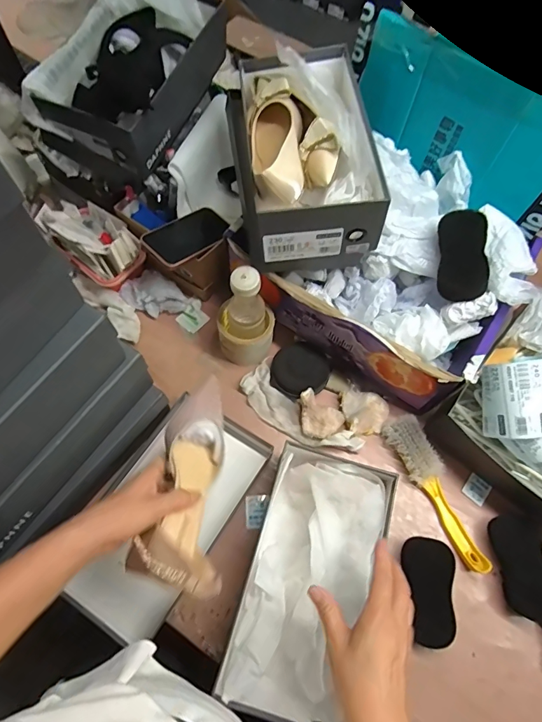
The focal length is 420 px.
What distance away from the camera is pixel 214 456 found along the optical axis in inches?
20.07

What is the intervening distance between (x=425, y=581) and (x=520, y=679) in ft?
0.535

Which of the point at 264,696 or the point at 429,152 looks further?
the point at 429,152

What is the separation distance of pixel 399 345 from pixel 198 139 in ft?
1.524

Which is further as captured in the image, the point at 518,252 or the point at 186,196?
the point at 186,196

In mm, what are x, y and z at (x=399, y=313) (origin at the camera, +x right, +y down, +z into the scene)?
(190, -71, 616)

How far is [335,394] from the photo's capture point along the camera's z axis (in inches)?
27.01

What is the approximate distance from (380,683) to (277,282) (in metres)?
0.468

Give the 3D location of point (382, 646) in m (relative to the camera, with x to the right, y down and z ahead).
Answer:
(0.094, 0.242, 0.354)

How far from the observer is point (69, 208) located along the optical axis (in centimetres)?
70.6

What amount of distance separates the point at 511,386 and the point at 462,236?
0.212 meters

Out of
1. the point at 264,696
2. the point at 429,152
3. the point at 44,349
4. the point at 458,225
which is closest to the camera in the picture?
the point at 44,349

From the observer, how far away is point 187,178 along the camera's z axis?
26.45 inches

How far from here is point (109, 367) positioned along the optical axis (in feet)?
1.552

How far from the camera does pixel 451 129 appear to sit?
584 mm

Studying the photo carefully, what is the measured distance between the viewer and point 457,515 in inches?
23.71

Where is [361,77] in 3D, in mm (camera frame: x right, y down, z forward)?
(134, -423, 621)

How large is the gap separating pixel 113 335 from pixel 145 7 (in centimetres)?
58.7

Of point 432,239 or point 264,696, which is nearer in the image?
point 264,696

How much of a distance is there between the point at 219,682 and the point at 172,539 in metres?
0.170

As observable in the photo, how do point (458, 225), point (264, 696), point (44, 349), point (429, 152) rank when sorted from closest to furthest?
point (44, 349)
point (264, 696)
point (458, 225)
point (429, 152)

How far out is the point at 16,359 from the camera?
0.361m

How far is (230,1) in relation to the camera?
67.15 inches
